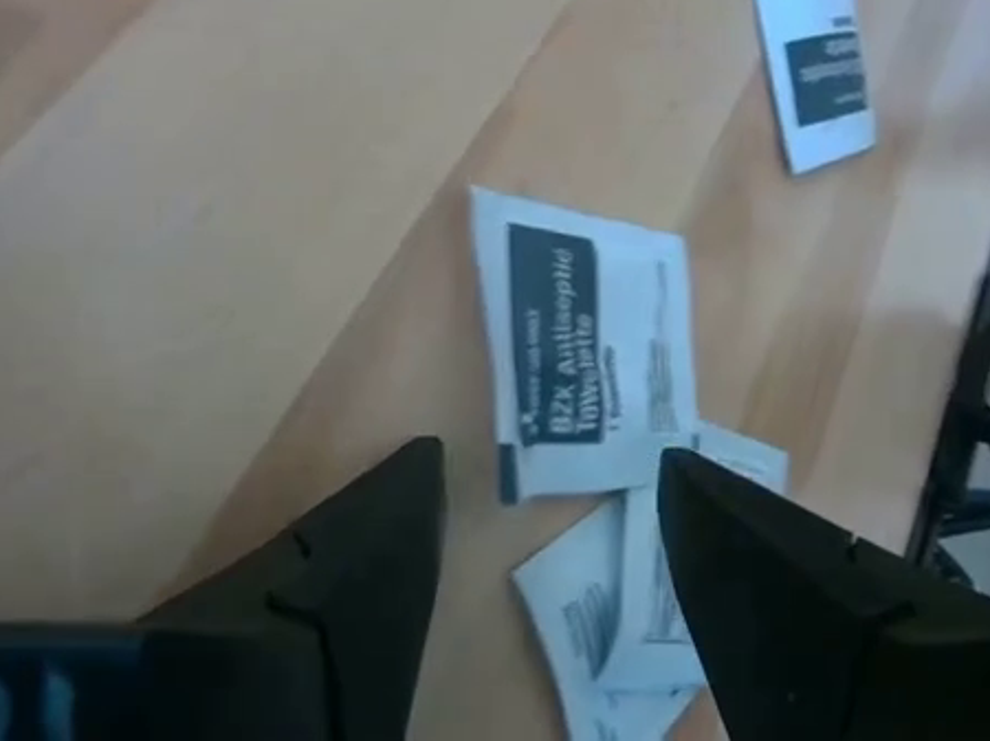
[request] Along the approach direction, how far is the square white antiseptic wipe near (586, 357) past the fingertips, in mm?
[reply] 21mm
